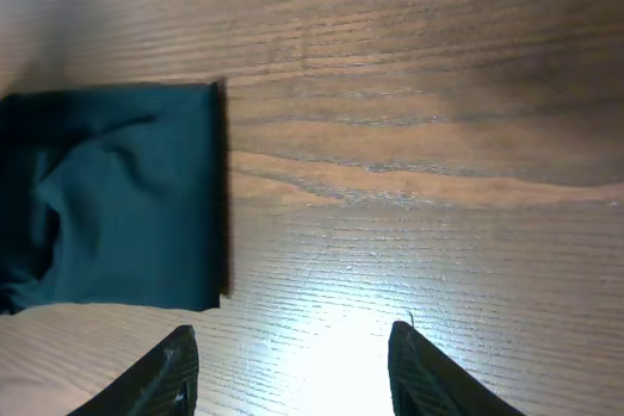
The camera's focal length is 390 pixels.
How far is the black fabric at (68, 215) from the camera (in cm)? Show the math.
Actual span ≈ 18.0 cm
Edge pixels: (68, 92), (69, 302)
Apparent span = √((69 − 68)² + (302 − 92)²) = 210 px
Distance from the camera = focal length × actual span / apparent span = 390 × 18.0 / 210 = 33.4 cm
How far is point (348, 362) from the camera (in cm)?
23.5
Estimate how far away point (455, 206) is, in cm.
20.7
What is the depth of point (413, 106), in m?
0.21
